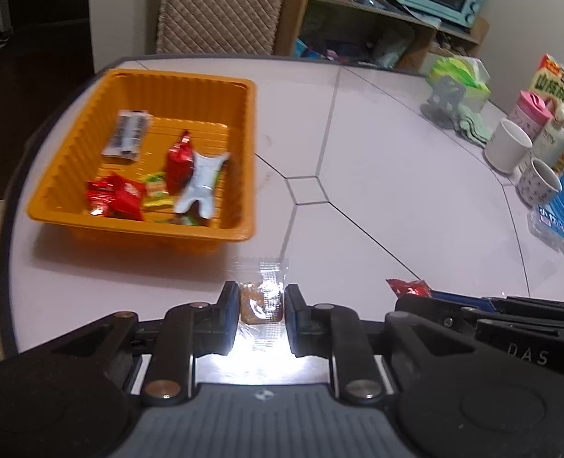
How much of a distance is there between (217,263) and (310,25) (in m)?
1.39

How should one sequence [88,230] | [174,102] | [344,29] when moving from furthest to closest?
[344,29], [174,102], [88,230]

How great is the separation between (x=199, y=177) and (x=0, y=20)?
3114 mm

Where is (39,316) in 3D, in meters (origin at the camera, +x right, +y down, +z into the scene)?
(-0.234, 0.090, 0.265)

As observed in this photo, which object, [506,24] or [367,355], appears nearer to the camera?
[367,355]

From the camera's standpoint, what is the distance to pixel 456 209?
1.620 ft

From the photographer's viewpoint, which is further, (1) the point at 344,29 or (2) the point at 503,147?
(1) the point at 344,29

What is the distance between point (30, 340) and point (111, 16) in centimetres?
139.4

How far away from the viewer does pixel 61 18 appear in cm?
199.7

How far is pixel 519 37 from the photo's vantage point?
1006 mm

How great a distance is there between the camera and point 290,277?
36.2cm

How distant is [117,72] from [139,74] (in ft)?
0.11

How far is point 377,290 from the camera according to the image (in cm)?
37.4

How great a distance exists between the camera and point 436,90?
2.022ft

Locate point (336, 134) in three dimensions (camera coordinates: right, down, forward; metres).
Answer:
(0.088, -0.151, 0.534)

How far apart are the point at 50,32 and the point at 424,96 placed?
9.209 ft

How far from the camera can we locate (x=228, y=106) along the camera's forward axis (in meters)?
0.47

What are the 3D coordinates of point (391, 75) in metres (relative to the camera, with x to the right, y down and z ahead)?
(0.272, -0.370, 0.746)

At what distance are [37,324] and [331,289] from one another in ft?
1.00

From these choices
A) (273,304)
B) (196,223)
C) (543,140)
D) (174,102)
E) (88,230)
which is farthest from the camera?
(543,140)

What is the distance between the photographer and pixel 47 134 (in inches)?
15.74

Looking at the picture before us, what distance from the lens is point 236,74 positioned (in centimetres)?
58.5
